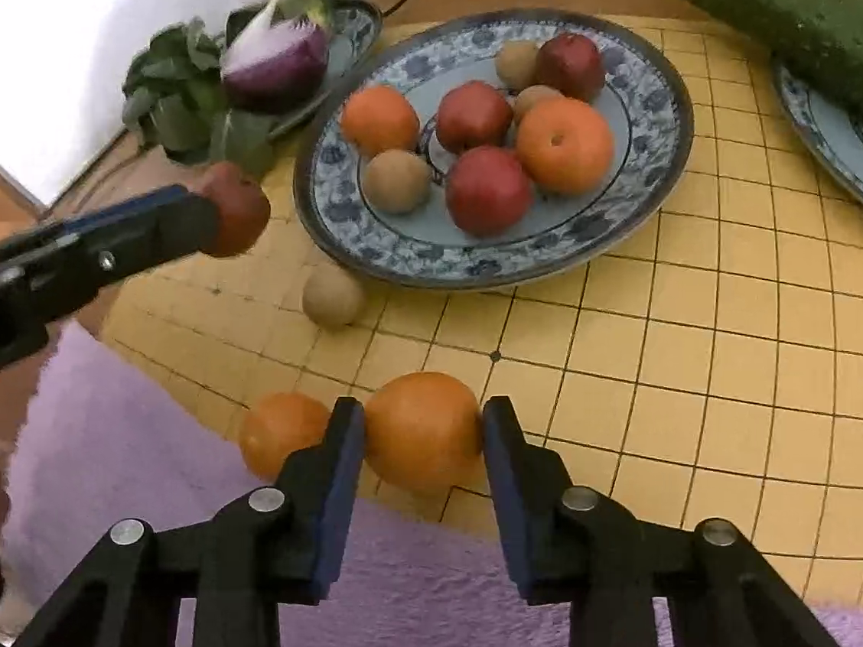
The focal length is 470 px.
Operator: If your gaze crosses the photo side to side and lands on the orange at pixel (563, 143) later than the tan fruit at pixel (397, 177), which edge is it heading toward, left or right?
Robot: Right.
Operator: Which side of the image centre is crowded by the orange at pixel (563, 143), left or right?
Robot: Right.
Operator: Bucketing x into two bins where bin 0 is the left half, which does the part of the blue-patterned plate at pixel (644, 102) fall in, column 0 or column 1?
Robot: Column 1.
